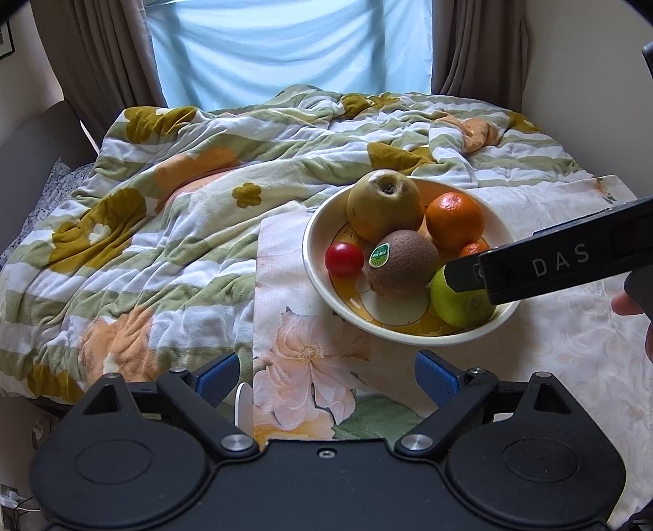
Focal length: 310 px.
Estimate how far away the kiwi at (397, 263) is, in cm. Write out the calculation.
Real size ≈ 4.8 cm
Opposite edges: (375, 248), (427, 283)
Size in pixels = √((427 - 375)² + (283 - 248)²) = 63 px
Distance from the camera = focal length · real size / size in pixels = 310 · 4.8 / 63 = 23.6 cm
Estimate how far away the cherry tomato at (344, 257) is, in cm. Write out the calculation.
Real size ≈ 2.9 cm
Opposite edges: (344, 242), (344, 277)
Size in pixels = 277 - 242 = 35 px
Distance from the camera = focal length · real size / size in pixels = 310 · 2.9 / 35 = 25.7 cm
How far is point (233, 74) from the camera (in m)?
1.105
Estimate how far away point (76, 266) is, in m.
0.547
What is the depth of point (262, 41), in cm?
100.5
